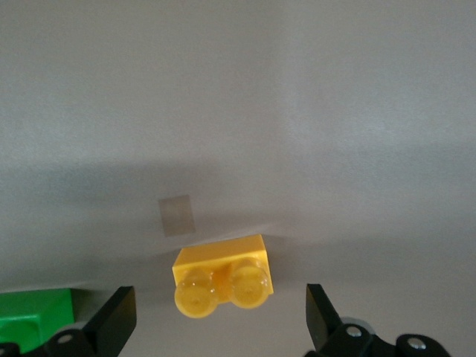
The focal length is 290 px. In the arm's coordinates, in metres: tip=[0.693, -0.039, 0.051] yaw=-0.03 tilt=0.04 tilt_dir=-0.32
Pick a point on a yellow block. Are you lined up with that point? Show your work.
Yellow block: pixel (217, 273)
Going straight down, the gripper lands at: (223, 271)
Error right in the picture: about -0.004 m
Error up in the picture: about -0.002 m
Picture right, in the arm's axes = (cos(yaw), sin(yaw)) = (cos(-0.03), sin(-0.03)) = (1.000, -0.030)
Picture up, in the arm's axes = (-sin(yaw), cos(yaw)) = (0.030, 1.000)
Move = error right * picture right + error up * picture up = -0.004 * (1.000, -0.030) + (-0.002) * (0.030, 1.000) = (-0.004, -0.002) m
Target = tip + move = (0.693, -0.039) + (-0.004, -0.002) = (0.689, -0.041) m
Length of the move = sqrt((-0.004)^2 + (-0.002)^2) = 0.004 m
Lined up (within 0.02 m)? 0.004 < 0.02, so yes
